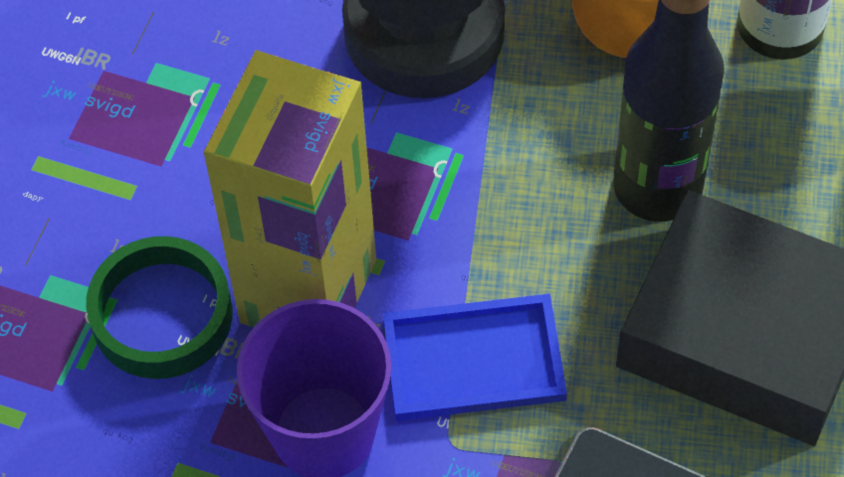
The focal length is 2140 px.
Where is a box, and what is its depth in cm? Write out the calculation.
Pixel: (741, 318)
Edge pixels: (711, 405), (783, 226)
Size in the image = sqrt((783 - 711)**2 + (405 - 226)**2) = 193 px
Physical size ~ 12.2 cm
Depth = focal length * physical size / size in the image = 2140 * 12.2 / 193 = 135.3 cm
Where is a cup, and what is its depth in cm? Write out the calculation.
Pixel: (316, 385)
Edge pixels: (288, 466), (331, 301)
Size in the image = sqrt((331 - 288)**2 + (466 - 301)**2) = 171 px
Physical size ~ 10.7 cm
Depth = focal length * physical size / size in the image = 2140 * 10.7 / 171 = 133.9 cm
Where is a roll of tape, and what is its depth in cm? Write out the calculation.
Pixel: (143, 258)
Edge pixels: (91, 330), (226, 285)
Size in the image = sqrt((226 - 91)**2 + (330 - 285)**2) = 142 px
Physical size ~ 9.0 cm
Depth = focal length * physical size / size in the image = 2140 * 9.0 / 142 = 135.6 cm
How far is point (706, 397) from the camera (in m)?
1.337
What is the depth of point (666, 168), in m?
1.351
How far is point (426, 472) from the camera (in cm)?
132.7
